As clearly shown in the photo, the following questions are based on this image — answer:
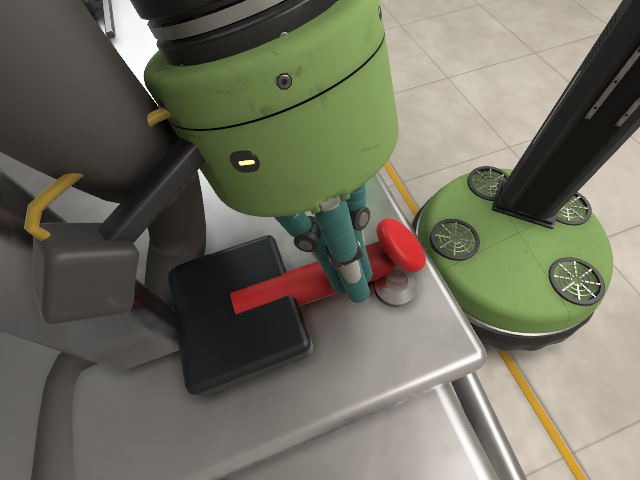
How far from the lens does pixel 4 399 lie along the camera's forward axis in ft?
0.757

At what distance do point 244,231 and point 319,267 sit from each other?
0.081m

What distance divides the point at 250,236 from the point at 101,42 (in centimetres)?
20.6

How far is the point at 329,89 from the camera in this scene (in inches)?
3.91

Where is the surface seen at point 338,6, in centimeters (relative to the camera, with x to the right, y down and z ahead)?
(0.5, -6.5, 9.8)

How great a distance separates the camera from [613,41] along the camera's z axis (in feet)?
2.060

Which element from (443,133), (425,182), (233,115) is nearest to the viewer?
(233,115)

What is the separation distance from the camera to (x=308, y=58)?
92 millimetres

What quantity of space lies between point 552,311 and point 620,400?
0.393m

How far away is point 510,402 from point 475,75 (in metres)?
1.484

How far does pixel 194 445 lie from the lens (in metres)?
0.213

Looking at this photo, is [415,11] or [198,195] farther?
[415,11]

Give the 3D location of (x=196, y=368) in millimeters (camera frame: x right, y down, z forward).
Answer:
(-74, 77, 211)

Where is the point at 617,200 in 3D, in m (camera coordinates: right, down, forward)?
(1.131, -0.150, 1.344)

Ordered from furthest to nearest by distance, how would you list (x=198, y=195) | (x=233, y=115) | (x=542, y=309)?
1. (x=542, y=309)
2. (x=198, y=195)
3. (x=233, y=115)

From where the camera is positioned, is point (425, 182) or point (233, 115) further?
point (425, 182)

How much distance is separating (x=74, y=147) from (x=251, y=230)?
0.203 m

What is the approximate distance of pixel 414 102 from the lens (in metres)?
1.662

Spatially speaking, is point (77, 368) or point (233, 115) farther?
point (77, 368)

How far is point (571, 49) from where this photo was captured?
1.809 m

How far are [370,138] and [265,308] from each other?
0.475ft

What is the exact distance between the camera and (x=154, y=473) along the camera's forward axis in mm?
207

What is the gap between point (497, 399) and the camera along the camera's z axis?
3.358 ft
